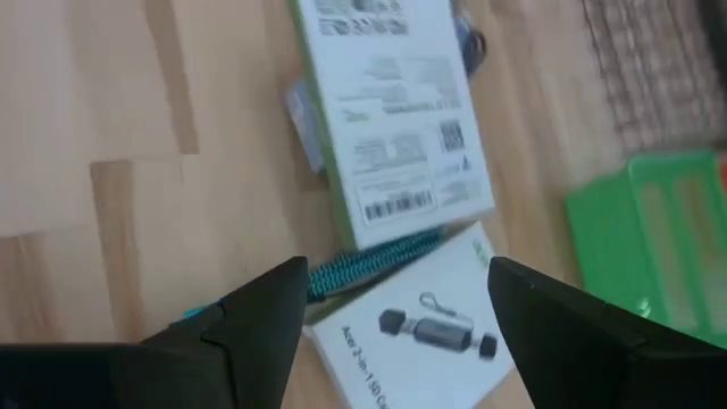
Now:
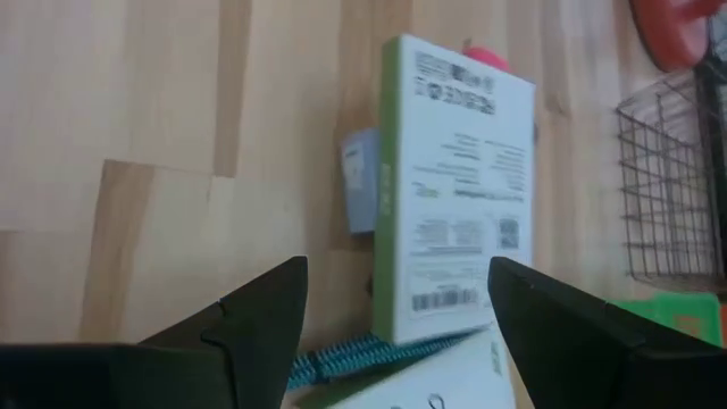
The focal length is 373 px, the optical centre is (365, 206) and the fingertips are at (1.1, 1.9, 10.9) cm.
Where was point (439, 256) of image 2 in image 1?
[383, 170]
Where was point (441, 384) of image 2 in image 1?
[430, 283]
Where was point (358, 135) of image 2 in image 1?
[293, 88]
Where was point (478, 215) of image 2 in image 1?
[415, 127]
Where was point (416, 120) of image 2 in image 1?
[329, 58]
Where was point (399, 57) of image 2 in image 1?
[299, 7]
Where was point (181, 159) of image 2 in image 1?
[150, 148]
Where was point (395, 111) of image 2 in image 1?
[309, 55]
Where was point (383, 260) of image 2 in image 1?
[334, 185]
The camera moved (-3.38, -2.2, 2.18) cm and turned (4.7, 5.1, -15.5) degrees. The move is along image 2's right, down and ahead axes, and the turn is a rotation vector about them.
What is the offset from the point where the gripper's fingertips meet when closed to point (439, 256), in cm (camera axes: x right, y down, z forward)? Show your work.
Match in image 1: (383, 170)
Lens distortion: small
Without the rotation = (383, 170) rotated by (-4.7, -5.1, 15.5) degrees = (355, 202)
Shift in x = 355 - 439 = -84 px
Pixels from centre = 355 - 365 = -10 px
Depth = (focal length × move right - pixels from centre × move ahead) / shift = (373 × (-3.38) - (-10) × 2.18) / (-84) = (-1260.74 - (-21.8)) / (-84) = -1238.94 / (-84) = 14.7 cm
Right of the camera = (x - centre x) × depth / focal length = (439 - 365) × 14.7 / 373 = 2.9 cm
Down from the camera = (y - centre y) × depth / focal length = (256 - 206) × 14.7 / 373 = 2.0 cm
From the fingertips = (right, down, depth) - fingertips = (2.9, 2.0, 14.7) - (1.1, 1.9, 10.9) = (1.8, 0.1, 3.8) cm
If I closed now, would that point be between the fingertips? no
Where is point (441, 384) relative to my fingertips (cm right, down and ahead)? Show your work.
Match in image 1: (430, 283)
Lens distortion: small
Without the rotation = (430, 283) rotated by (-4.7, -5.1, 15.5) degrees = (370, 325)
Shift in x = 370 - 441 = -71 px
Pixels from centre = 370 - 365 = 5 px
Depth = (focal length × move right - pixels from centre × move ahead) / shift = (373 × (-3.38) - 5 × 2.18) / (-71) = (-1260.74 - 10.9) / (-71) = -1271.64 / (-71) = 17.9 cm
Right of the camera = (x - centre x) × depth / focal length = (441 - 365) × 17.9 / 373 = 3.6 cm
Down from the camera = (y - centre y) × depth / focal length = (384 - 206) × 17.9 / 373 = 8.5 cm
From the fingertips = (right, down, depth) - fingertips = (3.6, 8.5, 17.9) - (1.1, 1.9, 10.9) = (2.5, 6.6, 7.0) cm
If I closed now, would that point be between the fingertips? no
